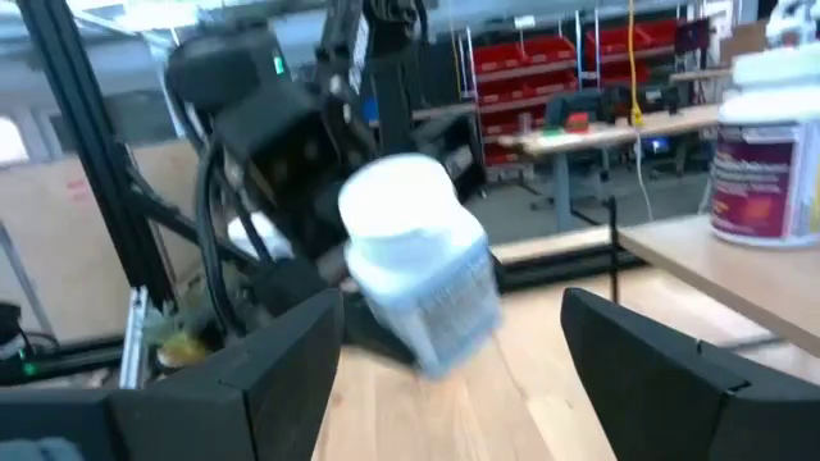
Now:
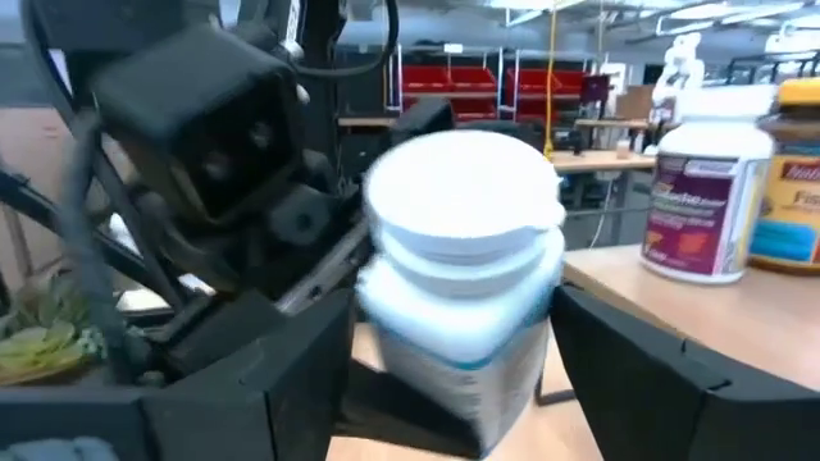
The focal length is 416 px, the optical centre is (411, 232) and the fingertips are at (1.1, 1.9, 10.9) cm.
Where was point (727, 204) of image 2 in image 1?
[790, 168]
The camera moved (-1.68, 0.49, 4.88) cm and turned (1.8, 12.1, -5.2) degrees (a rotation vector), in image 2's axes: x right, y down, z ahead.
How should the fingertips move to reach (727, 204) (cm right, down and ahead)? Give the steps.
Match in image 1: (790, 168)
Lens distortion: small
Corrected for the turn = (790, 168) rotated by (-1.8, -12.1, 5.2) degrees = (656, 215)
Shift in x = 656 - 727 = -71 px
Pixels from centre = 656 - 411 = 245 px
Depth = (focal length * move right - pixels from centre * move ahead) / shift = (416 * (-1.68) - 245 * 4.88) / (-71) = (-698.88 - 1195.6) / (-71) = -1894.48 / (-71) = 26.7 cm
Right of the camera ~ 20.5 cm
Down from the camera ~ -1.9 cm
From the fingertips = (right, down, depth) - fingertips = (20.5, -1.9, 26.7) - (1.1, 1.9, 10.9) = (19.4, -3.8, 15.8) cm
Between the fingers? no
